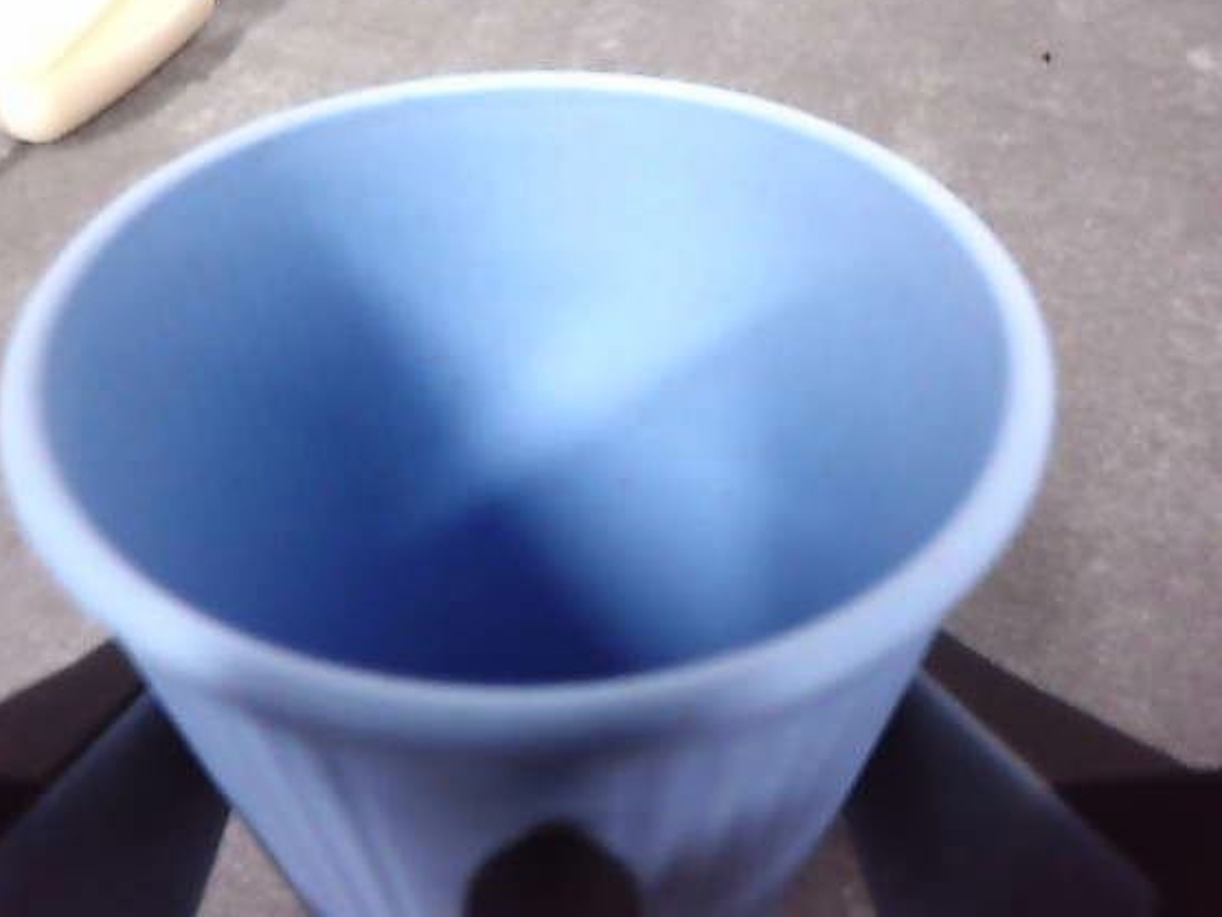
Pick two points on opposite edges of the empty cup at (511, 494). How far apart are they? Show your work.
Actual size ≈ 6.4 cm
Opposite edges: (7, 494), (1034, 494)
Apparent size = 1034 - 7 = 1027 px
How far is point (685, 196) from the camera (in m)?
0.102
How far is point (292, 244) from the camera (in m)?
0.100
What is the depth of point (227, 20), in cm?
31.4
